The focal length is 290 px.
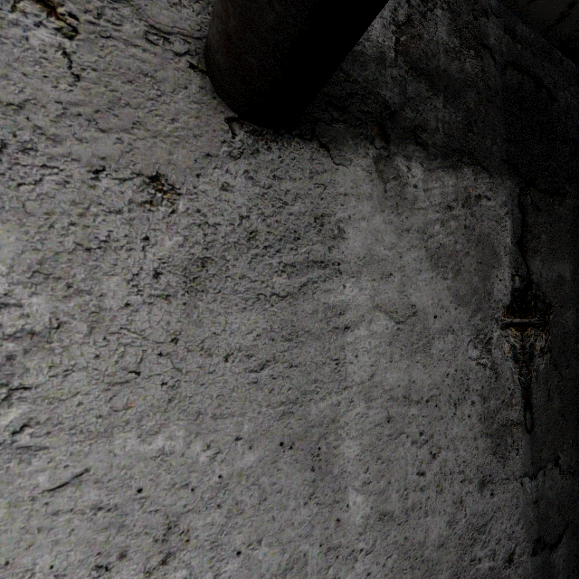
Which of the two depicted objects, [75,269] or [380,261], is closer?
[75,269]

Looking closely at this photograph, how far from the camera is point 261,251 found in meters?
1.45

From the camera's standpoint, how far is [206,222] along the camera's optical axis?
4.42 ft

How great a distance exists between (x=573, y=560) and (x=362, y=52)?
4.30 metres

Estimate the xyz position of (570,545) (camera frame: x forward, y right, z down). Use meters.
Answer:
(2.43, 2.35, 2.14)

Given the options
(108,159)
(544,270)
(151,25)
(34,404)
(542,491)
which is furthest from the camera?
(544,270)

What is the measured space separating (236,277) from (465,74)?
8.66 feet

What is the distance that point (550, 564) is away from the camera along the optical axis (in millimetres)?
2277

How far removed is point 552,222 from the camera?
2.83 m

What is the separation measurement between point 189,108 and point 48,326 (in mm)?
1112

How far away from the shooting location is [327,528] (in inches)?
57.9

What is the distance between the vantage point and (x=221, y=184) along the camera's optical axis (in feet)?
4.58

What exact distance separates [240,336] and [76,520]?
2.86ft

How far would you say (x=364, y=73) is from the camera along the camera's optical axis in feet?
6.20

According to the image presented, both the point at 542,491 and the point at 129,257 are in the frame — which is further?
the point at 542,491

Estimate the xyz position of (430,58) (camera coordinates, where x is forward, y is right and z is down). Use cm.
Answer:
(221, 108, -177)

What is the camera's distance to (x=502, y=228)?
2432 millimetres

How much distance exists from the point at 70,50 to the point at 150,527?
1.93 metres

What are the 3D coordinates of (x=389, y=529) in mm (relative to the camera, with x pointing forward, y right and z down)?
(1635, 565, 1356)

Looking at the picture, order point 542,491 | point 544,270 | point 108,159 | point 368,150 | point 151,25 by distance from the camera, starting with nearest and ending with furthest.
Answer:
point 108,159, point 151,25, point 368,150, point 542,491, point 544,270

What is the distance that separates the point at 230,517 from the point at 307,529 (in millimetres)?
417

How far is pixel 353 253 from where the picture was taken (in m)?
1.71

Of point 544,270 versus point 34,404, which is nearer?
point 34,404
